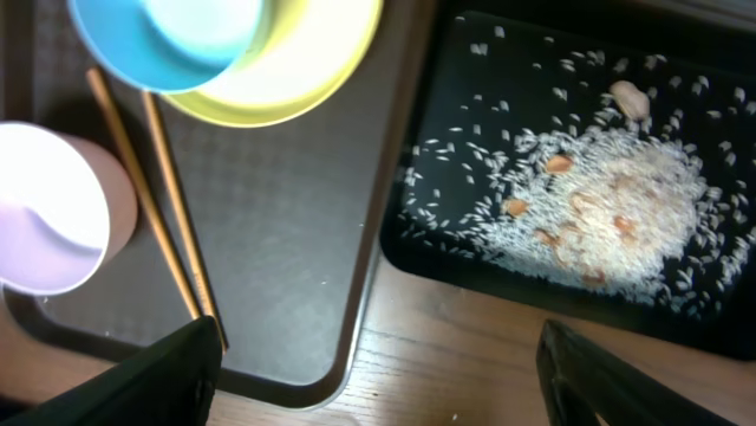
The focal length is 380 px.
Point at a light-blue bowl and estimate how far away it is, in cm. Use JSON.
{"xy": [167, 43], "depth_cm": 26.9}
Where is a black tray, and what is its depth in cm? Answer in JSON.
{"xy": [702, 47], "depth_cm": 24.5}
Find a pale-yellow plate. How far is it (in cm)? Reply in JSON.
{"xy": [279, 84], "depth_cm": 27.2}
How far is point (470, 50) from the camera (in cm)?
25.9
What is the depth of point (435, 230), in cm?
28.8
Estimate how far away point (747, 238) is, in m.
0.268
